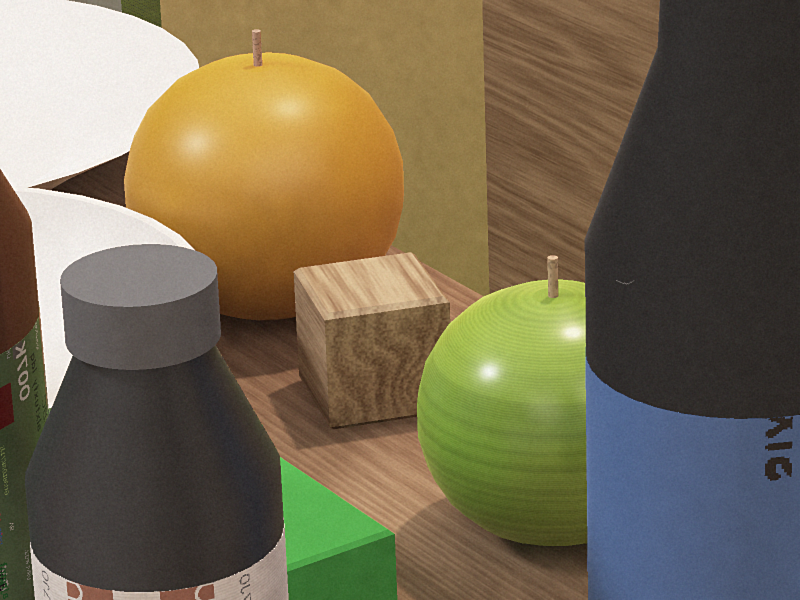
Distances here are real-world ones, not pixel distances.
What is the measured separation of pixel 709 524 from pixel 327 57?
1548 mm

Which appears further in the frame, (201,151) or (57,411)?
(201,151)

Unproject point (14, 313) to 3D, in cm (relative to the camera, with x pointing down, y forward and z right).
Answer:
(0.3, 63.1, -7.7)

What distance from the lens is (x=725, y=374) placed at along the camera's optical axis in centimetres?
58.5

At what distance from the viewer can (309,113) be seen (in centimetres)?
88.0

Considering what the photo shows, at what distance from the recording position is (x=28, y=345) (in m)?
0.64

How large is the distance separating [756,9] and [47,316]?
36.3cm

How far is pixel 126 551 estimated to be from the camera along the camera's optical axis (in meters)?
0.60

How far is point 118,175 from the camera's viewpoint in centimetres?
102.4

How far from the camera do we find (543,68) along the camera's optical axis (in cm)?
145.1

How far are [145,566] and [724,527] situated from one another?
0.360 ft

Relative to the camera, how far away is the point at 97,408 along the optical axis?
1.973 feet

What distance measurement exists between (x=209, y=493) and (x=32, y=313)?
6.3cm

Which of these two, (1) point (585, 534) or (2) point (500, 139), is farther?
(2) point (500, 139)

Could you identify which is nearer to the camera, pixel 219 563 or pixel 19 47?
pixel 219 563

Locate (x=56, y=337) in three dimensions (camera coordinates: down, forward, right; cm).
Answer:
(1.0, 88.4, -9.6)

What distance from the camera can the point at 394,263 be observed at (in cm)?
86.4
